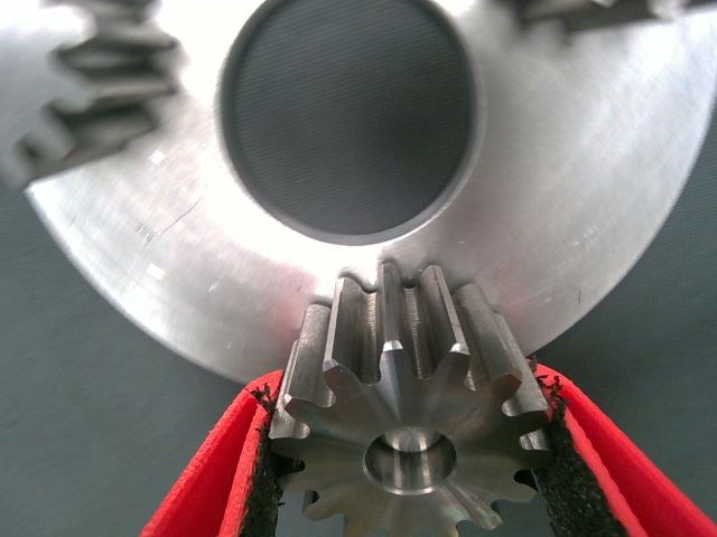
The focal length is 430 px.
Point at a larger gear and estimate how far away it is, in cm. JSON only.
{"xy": [411, 407], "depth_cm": 7.1}
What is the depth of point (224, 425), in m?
0.074
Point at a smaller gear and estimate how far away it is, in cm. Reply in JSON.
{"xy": [83, 73], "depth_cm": 5.6}
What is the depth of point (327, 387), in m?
0.074
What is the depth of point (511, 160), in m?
0.083
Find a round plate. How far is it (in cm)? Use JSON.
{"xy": [596, 116], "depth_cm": 7.9}
